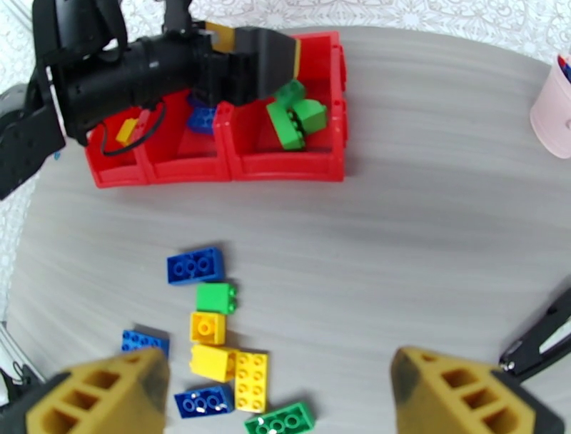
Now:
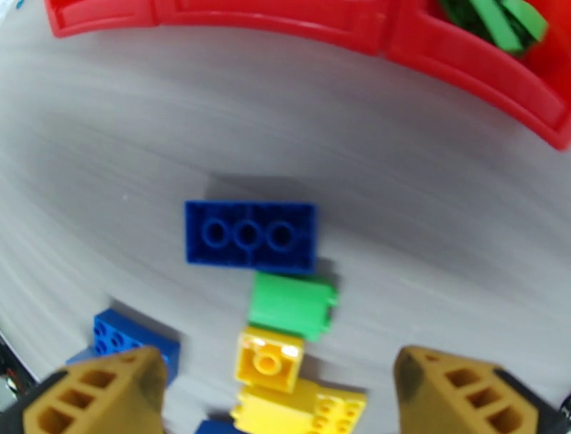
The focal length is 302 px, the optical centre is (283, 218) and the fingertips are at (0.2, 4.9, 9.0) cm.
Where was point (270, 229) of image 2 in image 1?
[199, 262]
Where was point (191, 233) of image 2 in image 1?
[169, 271]
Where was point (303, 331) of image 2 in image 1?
[219, 309]
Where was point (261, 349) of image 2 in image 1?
[201, 320]
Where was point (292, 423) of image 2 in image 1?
[218, 360]
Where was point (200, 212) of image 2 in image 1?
[172, 261]
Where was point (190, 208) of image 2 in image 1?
[168, 260]
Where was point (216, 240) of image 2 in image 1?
[179, 272]
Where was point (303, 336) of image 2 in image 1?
[220, 312]
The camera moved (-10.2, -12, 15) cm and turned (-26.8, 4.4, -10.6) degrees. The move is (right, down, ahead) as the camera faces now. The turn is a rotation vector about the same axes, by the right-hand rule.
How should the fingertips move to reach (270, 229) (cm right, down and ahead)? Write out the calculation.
Match in image 1: (199, 262)
Lens distortion: small
Without the rotation = (199, 262) rotated by (26.8, -4.4, 10.6) degrees = (174, 96)
Shift in y = 96 − 229 = -133 px
Pixels from centre = 96 − 218 = -122 px
Depth = (focal length × move down − pixels from centre × move ahead) ÷ shift = (302 × (-12) − (-122) × 15) ÷ (-133) = (-3624 − (-1830)) ÷ (-133) = -1794 ÷ (-133) = 13.5 cm
Right of the camera = (x − centre x) × depth ÷ focal length = (270 − 283) × 13.5 ÷ 302 = -0.6 cm
Down from the camera = (y − centre y) × depth ÷ focal length = (229 − 218) × 13.5 ÷ 302 = 0.5 cm
From the fingertips = (right, down, depth) − fingertips = (-0.6, 0.5, 13.5) − (0.2, 4.9, 9.0) = (-0.8, -4.4, 4.5) cm
Between the fingers? no
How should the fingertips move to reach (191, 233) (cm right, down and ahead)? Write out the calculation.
Match in image 1: (169, 271)
Lens distortion: small
Without the rotation = (169, 271) rotated by (26.8, -4.4, 10.6) degrees = (141, 100)
Shift in y = 100 − 233 = -133 px
Pixels from centre = 100 − 218 = -118 px
Depth = (focal length × move down − pixels from centre × move ahead) ÷ shift = (302 × (-12) − (-118) × 15) ÷ (-133) = (-3624 − (-1770)) ÷ (-133) = -1854 ÷ (-133) = 13.9 cm
Right of the camera ≈ -4.4 cm
Down from the camera ≈ 0.7 cm
From the fingertips = (right, down, depth) − fingertips = (-4.4, 0.7, 13.9) − (0.2, 4.9, 9.0) = (-4.6, -4.2, 4.9) cm
Between the fingers? no
